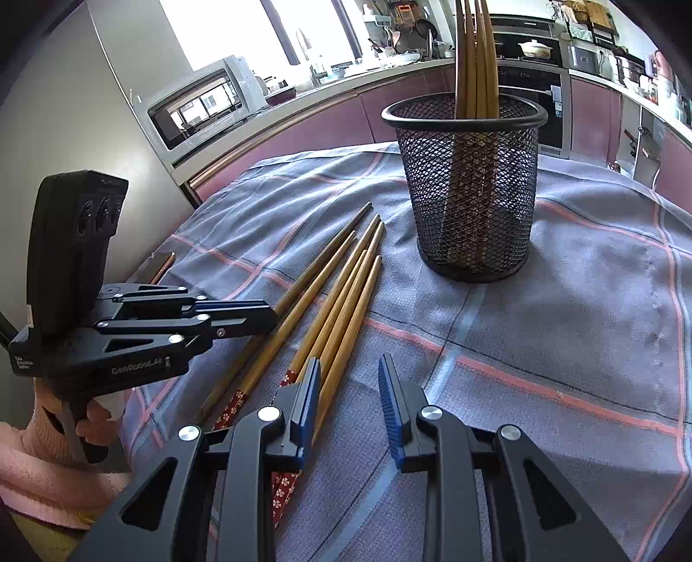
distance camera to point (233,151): 56.0 cm
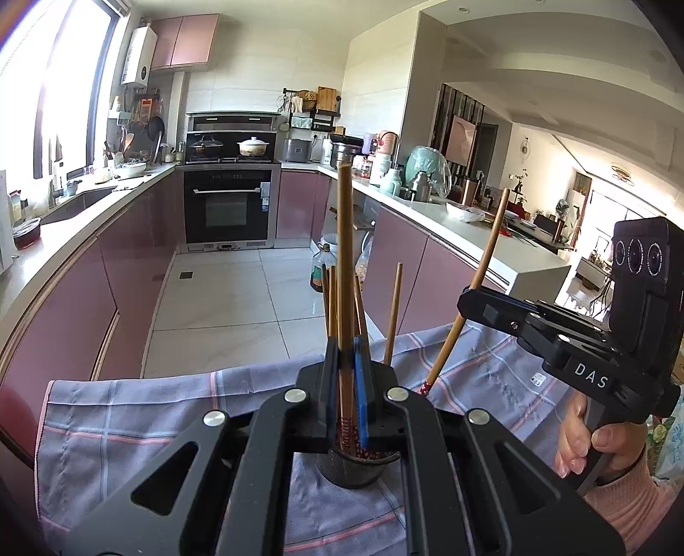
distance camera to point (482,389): 37.2 cm
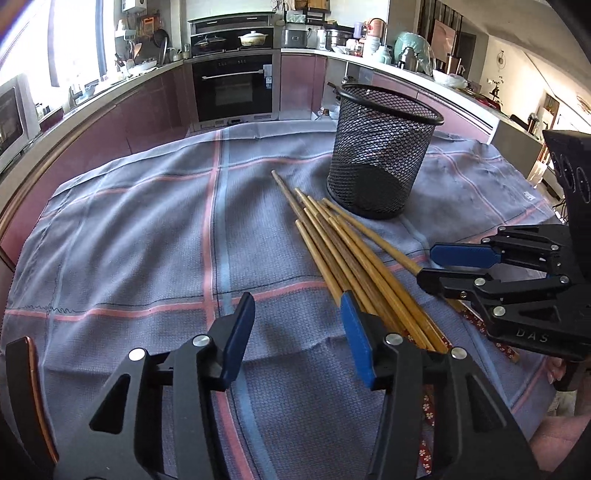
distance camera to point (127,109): 65.6 cm
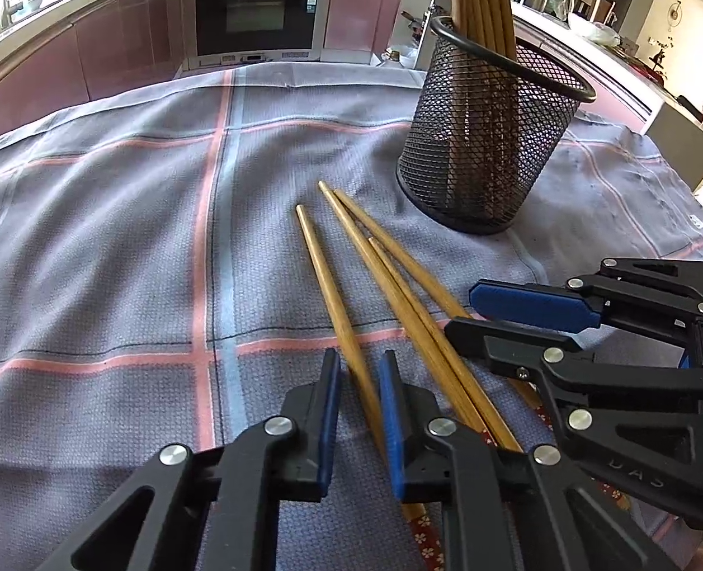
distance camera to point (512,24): 14.2 cm
